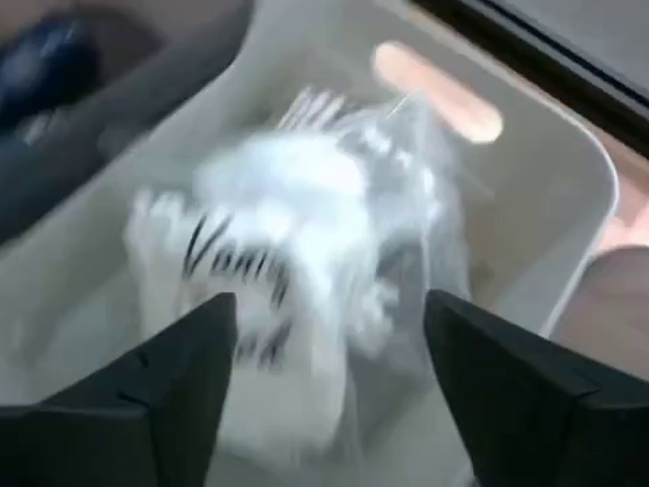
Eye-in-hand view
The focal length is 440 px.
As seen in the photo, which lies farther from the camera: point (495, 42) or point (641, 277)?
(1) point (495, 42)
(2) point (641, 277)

1

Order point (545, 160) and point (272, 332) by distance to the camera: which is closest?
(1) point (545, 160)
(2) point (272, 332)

2

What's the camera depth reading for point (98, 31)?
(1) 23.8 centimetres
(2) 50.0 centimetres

1

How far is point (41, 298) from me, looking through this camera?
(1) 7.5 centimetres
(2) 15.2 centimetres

2

